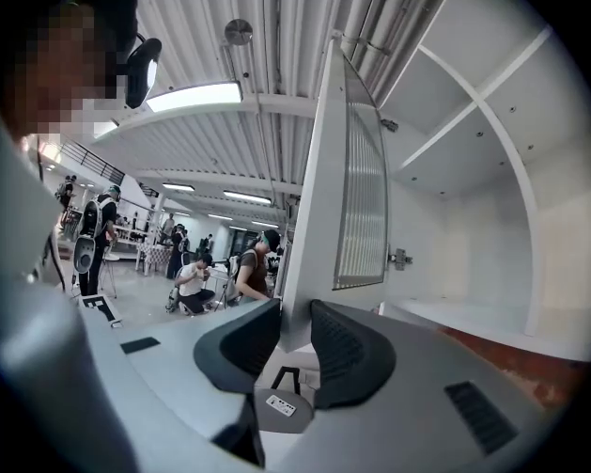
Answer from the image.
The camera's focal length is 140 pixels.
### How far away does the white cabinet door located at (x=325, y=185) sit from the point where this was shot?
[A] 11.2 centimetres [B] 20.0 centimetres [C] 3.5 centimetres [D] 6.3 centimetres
[A] 11.2 centimetres

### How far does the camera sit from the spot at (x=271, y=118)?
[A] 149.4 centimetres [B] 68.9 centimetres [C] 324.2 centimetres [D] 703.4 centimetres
[A] 149.4 centimetres

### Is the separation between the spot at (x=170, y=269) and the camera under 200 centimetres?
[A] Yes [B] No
[B] No

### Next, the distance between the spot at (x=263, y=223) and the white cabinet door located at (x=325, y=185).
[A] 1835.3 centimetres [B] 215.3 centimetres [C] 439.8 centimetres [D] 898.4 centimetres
[C] 439.8 centimetres

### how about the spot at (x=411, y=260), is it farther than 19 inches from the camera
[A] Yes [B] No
[B] No

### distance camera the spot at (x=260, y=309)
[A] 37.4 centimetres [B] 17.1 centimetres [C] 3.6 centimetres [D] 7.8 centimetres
[D] 7.8 centimetres

